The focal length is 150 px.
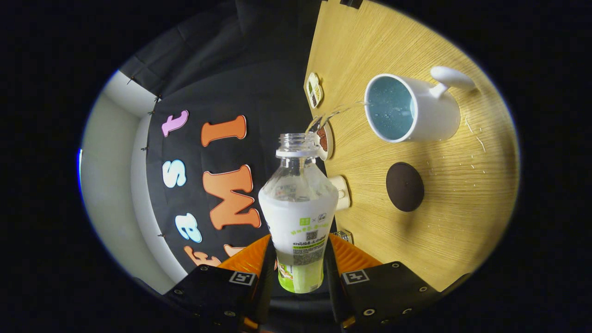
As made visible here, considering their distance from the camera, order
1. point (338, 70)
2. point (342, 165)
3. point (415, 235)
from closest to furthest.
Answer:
1. point (415, 235)
2. point (338, 70)
3. point (342, 165)

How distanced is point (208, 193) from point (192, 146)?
351mm

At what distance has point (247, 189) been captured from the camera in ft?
2.380

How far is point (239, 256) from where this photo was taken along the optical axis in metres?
0.096

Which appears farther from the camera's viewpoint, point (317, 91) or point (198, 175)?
point (198, 175)

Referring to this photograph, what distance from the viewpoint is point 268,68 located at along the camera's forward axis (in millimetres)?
812

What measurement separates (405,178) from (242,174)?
0.700m

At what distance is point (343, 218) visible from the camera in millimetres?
592

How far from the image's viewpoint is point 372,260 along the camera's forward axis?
0.085 metres

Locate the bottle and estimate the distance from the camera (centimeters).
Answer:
[299, 203], 8.9 centimeters

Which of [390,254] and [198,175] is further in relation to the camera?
[198,175]

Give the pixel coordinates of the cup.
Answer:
(406, 108)

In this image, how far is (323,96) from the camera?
21.98 inches

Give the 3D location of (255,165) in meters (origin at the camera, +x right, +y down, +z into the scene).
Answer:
(-0.224, -0.042, 0.745)

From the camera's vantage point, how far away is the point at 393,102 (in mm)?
151

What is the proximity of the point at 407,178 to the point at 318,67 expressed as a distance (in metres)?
0.602

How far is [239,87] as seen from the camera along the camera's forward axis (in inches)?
31.36

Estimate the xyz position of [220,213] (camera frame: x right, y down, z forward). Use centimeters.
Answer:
(-42.5, 25.1, 70.7)

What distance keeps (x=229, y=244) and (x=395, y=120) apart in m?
0.921
